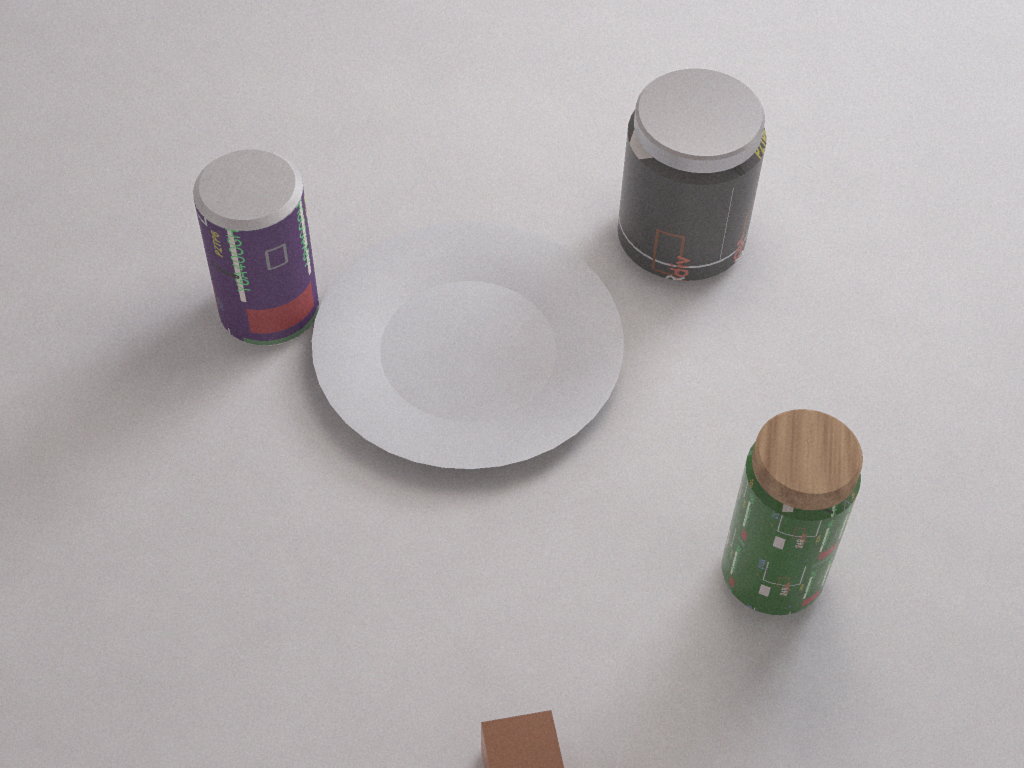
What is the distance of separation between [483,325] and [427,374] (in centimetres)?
5.4

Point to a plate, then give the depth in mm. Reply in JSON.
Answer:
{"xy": [467, 344], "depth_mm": 1026}

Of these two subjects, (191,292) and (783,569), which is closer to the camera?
(783,569)

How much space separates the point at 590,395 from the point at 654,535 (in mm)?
101

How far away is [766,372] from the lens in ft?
3.35

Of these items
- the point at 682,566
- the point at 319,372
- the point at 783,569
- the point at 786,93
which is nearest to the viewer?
the point at 783,569

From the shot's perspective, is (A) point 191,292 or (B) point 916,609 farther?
(A) point 191,292

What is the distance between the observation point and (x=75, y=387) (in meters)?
1.01

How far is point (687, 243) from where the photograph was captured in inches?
40.45

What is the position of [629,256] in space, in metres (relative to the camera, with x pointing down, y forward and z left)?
(-0.087, 1.069, -0.080)

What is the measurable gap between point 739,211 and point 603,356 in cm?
13.0

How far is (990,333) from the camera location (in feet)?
3.42

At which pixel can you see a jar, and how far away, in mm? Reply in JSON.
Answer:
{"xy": [791, 511], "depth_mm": 826}

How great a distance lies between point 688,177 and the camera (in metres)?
0.98

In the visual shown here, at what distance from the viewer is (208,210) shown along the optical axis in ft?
3.07

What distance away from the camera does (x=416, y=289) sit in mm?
1051

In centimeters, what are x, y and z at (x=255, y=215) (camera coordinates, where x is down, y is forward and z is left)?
(-10.0, 93.2, 15.2)

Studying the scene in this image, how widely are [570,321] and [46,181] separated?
389 mm

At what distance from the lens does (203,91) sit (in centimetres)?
116.6
